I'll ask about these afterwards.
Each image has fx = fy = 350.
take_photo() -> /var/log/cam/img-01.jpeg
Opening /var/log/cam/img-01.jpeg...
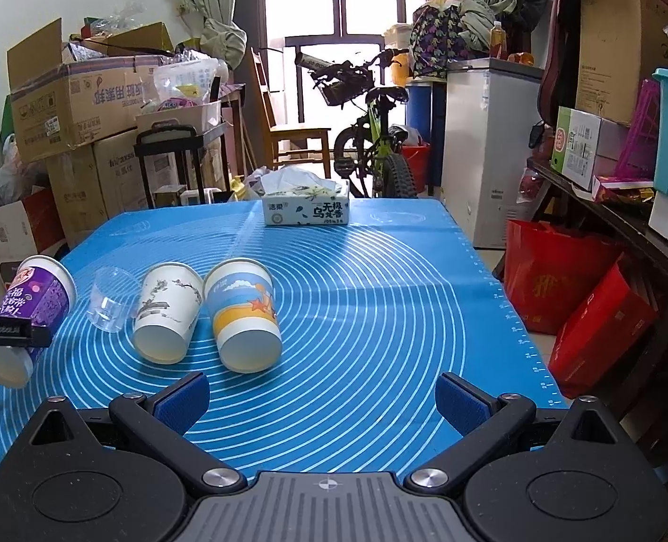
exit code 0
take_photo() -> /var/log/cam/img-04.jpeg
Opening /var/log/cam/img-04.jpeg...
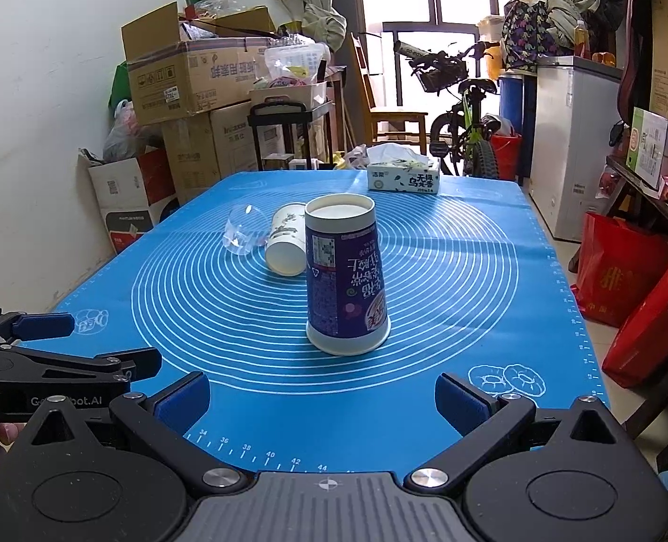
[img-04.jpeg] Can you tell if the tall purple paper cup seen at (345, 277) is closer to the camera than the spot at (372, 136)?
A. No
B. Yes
B. Yes

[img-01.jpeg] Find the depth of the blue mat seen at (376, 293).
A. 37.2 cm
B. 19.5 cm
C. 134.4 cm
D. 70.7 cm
A. 37.2 cm

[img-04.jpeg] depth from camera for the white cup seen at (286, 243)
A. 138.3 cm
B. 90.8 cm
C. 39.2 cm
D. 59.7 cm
C. 39.2 cm

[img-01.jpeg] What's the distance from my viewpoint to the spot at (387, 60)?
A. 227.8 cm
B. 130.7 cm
B. 130.7 cm

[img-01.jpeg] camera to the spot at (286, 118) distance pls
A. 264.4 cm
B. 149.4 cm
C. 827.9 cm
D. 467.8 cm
A. 264.4 cm

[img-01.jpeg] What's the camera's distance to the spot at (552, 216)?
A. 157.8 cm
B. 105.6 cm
B. 105.6 cm

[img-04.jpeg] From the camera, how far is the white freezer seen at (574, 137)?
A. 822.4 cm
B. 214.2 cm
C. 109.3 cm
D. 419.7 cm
C. 109.3 cm

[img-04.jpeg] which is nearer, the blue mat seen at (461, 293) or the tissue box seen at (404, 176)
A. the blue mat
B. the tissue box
A. the blue mat

